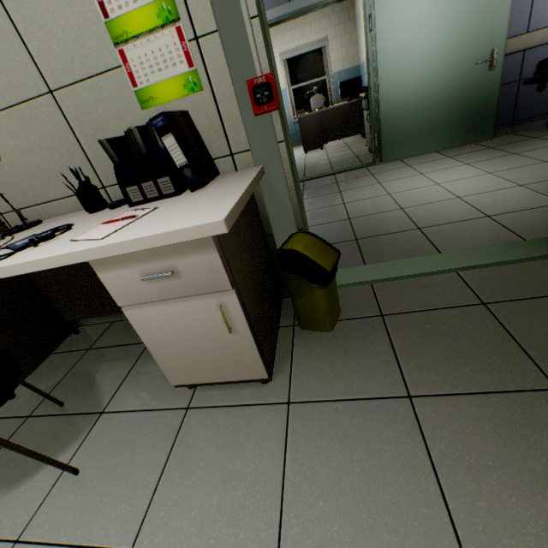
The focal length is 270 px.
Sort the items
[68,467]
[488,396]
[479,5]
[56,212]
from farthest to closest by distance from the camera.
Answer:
[479,5], [56,212], [68,467], [488,396]

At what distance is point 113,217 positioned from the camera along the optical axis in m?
1.24

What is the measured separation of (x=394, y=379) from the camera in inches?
46.7

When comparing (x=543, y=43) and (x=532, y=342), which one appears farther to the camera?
(x=543, y=43)

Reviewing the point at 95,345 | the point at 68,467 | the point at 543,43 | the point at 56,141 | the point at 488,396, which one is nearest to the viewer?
the point at 488,396

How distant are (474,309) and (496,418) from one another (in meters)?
0.59

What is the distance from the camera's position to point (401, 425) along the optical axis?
1.02m

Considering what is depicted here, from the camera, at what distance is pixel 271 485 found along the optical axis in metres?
0.97

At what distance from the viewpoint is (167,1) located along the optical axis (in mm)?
1151

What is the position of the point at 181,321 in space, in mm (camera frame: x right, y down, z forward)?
(-376, 194, 1120)

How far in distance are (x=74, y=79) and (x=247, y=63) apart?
0.87 meters

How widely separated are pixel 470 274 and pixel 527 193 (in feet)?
4.40

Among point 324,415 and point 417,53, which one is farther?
point 417,53

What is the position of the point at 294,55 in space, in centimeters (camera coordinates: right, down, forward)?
(56, -608, 761)

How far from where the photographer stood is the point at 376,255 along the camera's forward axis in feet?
6.79

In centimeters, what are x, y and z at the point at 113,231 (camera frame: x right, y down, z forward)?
(-58, -15, 99)

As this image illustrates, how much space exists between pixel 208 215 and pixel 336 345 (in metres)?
0.95

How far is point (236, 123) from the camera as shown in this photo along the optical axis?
54.1 inches

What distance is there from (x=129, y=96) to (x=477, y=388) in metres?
2.03

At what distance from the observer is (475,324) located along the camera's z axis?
1.32 meters

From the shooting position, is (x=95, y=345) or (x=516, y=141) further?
(x=516, y=141)

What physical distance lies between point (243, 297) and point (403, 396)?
764 millimetres

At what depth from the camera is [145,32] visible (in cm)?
122
